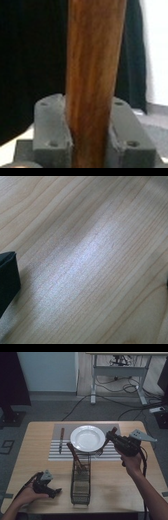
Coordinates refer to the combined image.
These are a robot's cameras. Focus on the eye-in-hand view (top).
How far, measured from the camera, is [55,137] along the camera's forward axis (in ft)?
0.264

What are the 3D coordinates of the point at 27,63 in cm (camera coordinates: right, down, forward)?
(-28.4, -10.2, 159.6)

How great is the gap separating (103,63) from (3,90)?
1.477 m

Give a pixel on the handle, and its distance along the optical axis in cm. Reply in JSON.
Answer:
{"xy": [94, 67], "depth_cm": 7.7}

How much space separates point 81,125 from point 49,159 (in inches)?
0.51

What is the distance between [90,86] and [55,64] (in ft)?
5.482

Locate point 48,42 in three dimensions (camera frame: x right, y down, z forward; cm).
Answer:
(-18.9, -21.4, 168.0)

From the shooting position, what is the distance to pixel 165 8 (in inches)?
75.92

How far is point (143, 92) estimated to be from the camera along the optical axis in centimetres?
220.1

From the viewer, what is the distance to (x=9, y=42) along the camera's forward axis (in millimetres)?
1501

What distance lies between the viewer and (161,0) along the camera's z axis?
193.0 cm

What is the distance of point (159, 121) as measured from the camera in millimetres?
2098

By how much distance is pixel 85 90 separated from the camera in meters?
0.080

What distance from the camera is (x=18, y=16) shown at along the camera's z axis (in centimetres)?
153.2
